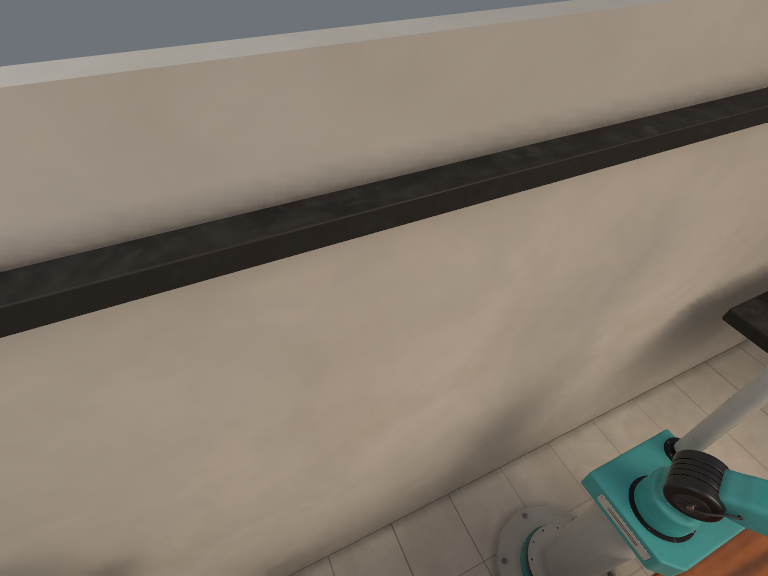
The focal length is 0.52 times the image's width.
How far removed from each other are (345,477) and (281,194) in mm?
1022

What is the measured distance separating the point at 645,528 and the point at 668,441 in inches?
10.92

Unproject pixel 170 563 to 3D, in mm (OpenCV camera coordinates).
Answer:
(-591, 763, 1145)

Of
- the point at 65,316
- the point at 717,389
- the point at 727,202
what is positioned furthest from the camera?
the point at 717,389

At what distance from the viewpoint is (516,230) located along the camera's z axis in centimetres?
80.2

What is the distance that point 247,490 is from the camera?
1.049 metres

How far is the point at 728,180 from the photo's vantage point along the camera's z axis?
1.045 m

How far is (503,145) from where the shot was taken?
641mm

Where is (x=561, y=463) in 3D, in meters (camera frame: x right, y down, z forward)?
(0.887, 0.877, 2.065)

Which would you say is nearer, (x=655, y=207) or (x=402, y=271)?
(x=402, y=271)

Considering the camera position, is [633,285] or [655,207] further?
[633,285]

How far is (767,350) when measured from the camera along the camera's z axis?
138.7 cm

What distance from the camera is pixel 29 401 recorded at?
0.580 metres

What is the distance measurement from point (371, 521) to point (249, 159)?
167.4 centimetres

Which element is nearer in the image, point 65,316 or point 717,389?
point 65,316

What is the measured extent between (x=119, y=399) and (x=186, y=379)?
0.098 metres

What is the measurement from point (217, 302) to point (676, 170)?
97.7 centimetres

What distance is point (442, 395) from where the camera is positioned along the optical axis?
117.5 centimetres

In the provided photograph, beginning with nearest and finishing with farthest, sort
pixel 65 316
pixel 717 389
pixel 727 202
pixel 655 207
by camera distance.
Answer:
1. pixel 65 316
2. pixel 655 207
3. pixel 727 202
4. pixel 717 389

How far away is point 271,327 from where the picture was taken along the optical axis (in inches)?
27.17

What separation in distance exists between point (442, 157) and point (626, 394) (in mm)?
2123

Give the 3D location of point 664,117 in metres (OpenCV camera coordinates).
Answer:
(0.489, -0.297, 0.720)

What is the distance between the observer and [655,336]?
169.6 centimetres
